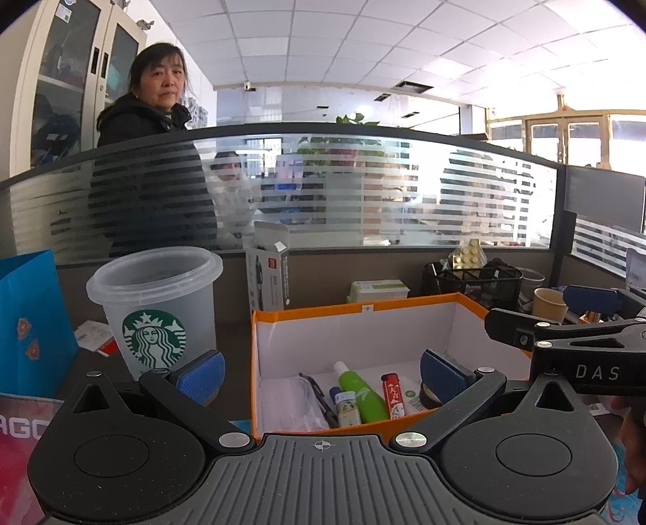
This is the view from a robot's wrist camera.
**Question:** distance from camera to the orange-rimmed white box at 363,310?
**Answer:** 14.7 inches.

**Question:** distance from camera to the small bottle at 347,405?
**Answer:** 11.8 inches.

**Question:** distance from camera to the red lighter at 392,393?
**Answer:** 12.5 inches.

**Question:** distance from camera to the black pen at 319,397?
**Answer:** 13.4 inches.

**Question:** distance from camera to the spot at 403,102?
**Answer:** 178.4 inches.

